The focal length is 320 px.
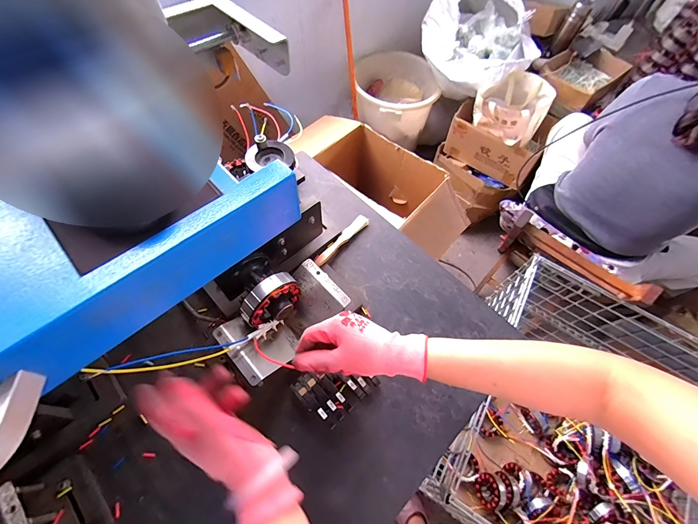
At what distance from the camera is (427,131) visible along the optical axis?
170.5 centimetres

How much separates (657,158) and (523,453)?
90.5 centimetres

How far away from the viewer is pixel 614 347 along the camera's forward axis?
0.904m

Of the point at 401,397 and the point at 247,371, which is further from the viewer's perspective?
the point at 401,397

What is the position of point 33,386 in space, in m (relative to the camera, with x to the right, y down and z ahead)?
(-0.155, 0.061, 0.158)

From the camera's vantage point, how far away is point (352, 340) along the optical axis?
0.356 m

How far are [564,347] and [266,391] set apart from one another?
1.236ft

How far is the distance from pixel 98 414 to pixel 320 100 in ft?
4.506

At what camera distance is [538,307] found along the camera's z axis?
97.5 cm

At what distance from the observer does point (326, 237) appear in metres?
0.605

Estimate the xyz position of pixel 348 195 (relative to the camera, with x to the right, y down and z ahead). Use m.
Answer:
(-0.001, -0.138, 0.664)

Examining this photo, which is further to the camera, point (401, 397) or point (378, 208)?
point (378, 208)

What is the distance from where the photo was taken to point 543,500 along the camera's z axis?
0.914m

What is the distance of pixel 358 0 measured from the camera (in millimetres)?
1261

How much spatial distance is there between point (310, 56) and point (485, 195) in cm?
92.7

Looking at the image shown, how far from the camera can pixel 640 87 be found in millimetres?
780

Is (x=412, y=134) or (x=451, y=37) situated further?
(x=412, y=134)

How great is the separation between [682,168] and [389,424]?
83.4cm

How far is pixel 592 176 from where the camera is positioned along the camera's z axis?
0.840 metres

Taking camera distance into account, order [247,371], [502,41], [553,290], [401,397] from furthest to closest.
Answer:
[502,41], [553,290], [401,397], [247,371]

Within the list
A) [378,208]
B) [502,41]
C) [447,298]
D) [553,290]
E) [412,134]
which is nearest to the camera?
[447,298]

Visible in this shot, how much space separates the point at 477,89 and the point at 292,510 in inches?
54.77

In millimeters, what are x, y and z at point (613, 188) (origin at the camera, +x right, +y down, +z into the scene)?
(672, -186, 806)
